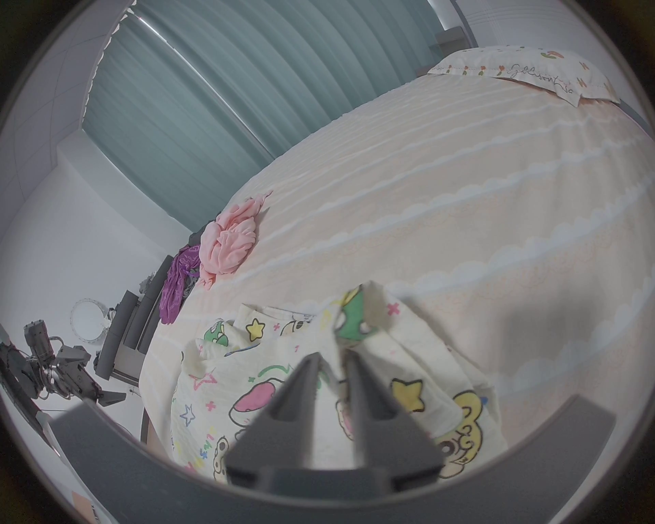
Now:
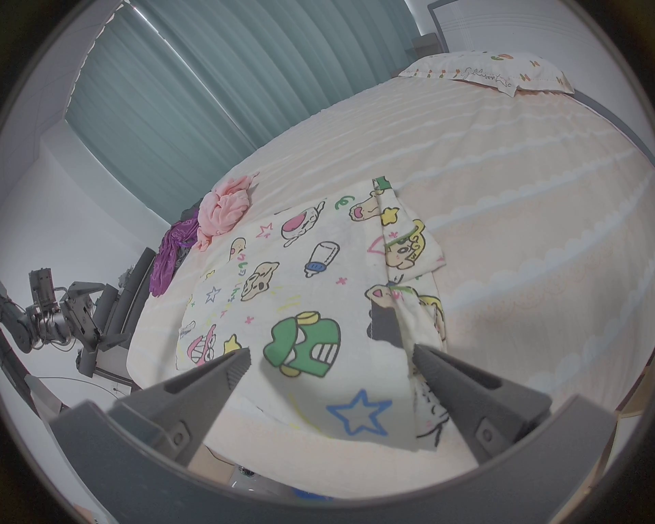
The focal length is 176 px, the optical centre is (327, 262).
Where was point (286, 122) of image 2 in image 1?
[304, 127]
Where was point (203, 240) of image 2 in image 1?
[206, 278]
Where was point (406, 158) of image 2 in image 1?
[484, 208]
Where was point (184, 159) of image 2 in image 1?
[201, 168]
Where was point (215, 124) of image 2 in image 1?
[230, 132]
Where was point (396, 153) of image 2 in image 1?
[464, 193]
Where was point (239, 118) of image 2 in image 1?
[255, 125]
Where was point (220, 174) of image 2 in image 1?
[238, 183]
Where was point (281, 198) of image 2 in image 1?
[290, 245]
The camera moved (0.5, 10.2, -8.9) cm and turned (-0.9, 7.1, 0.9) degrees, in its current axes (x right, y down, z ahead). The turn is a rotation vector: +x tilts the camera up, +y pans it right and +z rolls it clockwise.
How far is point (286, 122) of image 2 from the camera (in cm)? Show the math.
In image 1: (304, 127)
Lens distortion: too large to triangulate
Depth ≈ 122.1 cm
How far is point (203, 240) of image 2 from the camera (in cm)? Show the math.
In image 1: (206, 278)
Lens distortion: too large to triangulate
Depth ≈ 43.1 cm
